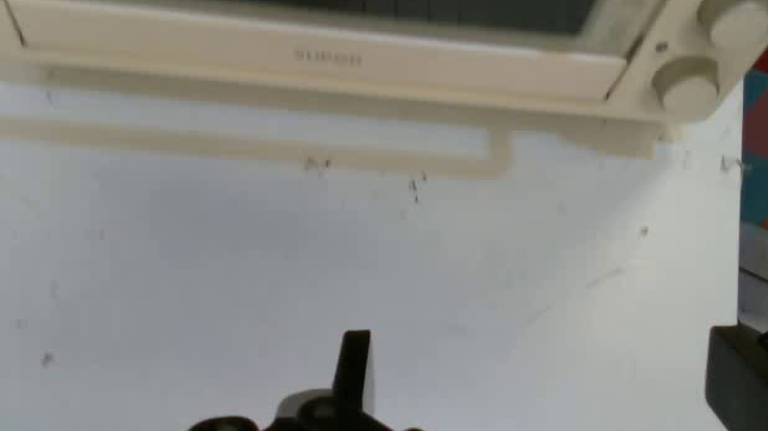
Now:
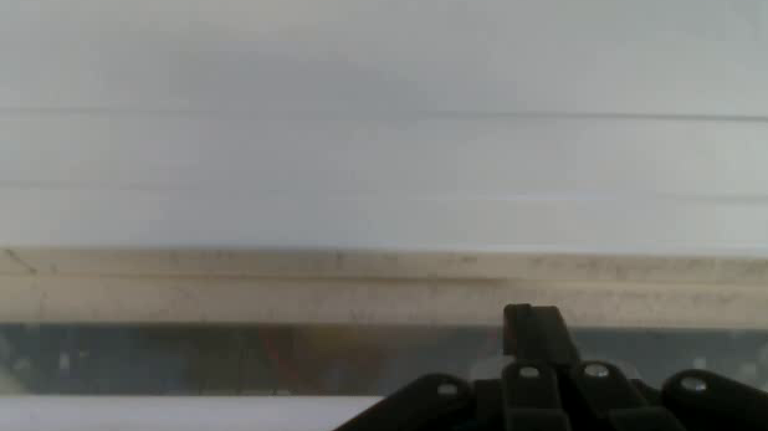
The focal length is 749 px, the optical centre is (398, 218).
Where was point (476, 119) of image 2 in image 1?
out of view
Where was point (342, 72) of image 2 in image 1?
out of view
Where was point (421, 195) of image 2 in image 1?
out of view
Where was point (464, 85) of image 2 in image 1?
out of view
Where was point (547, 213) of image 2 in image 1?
out of view
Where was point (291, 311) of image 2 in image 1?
out of view
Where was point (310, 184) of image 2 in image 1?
out of view
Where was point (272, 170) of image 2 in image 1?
out of view
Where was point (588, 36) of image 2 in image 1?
out of view
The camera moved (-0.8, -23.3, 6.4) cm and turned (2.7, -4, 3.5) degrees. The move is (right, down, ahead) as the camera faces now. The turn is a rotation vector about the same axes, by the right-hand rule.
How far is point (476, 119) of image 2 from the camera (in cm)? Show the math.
In image 1: out of view, so can't triangulate
Estimated depth ≈ 24.8 cm
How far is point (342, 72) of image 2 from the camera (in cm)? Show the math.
In image 1: out of view, so can't triangulate
Estimated depth ≈ 25.4 cm
